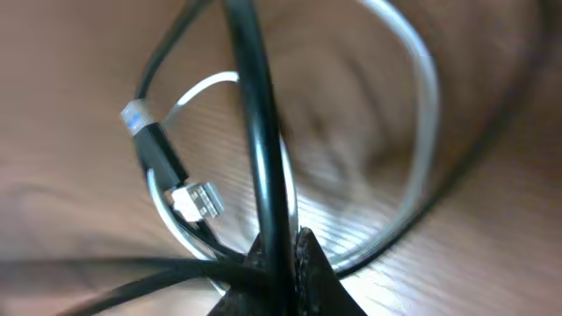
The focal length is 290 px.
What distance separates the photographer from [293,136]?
0.161 meters

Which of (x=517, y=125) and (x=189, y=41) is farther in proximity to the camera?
(x=189, y=41)

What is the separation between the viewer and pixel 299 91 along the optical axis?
0.523 feet

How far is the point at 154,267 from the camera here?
20.4cm

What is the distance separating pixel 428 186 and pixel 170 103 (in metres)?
0.166

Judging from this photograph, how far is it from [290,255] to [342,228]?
0.087 meters

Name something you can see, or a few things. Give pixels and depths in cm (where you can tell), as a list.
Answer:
- black plug (152, 140): 12.2 cm
- white plug (198, 201): 12.3 cm
- black cable (259, 149)

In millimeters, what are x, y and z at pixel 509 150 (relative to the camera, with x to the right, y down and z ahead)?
(100, -3, 122)

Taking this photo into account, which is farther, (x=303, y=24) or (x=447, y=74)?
(x=303, y=24)

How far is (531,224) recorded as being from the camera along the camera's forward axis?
119 mm

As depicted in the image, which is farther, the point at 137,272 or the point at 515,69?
the point at 137,272

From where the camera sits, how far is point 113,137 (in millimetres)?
220

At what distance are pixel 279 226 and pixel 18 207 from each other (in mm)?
329

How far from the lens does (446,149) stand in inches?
5.17

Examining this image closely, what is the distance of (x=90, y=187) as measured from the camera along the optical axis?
232mm

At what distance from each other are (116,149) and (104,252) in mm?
84

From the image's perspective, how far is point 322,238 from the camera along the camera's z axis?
155mm

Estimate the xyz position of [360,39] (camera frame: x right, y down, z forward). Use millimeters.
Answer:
(42, -61, 146)
